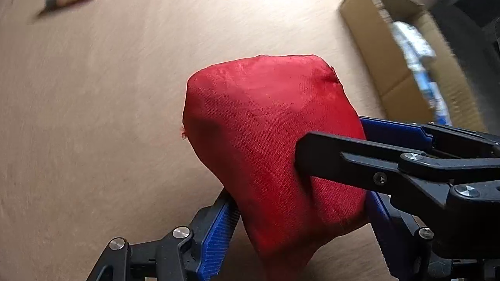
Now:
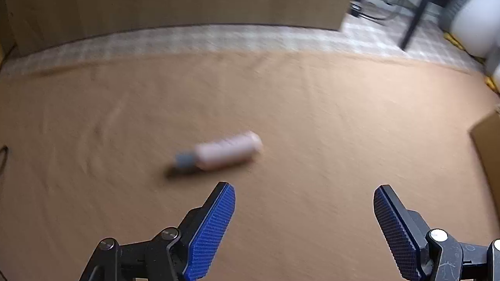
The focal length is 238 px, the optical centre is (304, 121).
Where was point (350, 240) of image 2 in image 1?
[149, 51]
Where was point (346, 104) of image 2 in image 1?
out of view
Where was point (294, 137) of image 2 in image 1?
out of view
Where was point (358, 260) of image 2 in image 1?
[151, 71]
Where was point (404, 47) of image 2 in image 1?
out of view
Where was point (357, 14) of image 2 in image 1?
out of view
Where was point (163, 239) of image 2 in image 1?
on the gripper
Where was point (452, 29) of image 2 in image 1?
out of view
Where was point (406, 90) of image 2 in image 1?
out of view
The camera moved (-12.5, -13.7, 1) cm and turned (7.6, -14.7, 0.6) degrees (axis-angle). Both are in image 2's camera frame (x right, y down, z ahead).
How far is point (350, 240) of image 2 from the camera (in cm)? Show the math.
Same point in image 1: (149, 51)
Lens distortion: too large to triangulate
Depth by eye: about 18.6 cm
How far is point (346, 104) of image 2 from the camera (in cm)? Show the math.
Same point in image 1: out of view, so can't triangulate
Depth by eye: about 26.0 cm
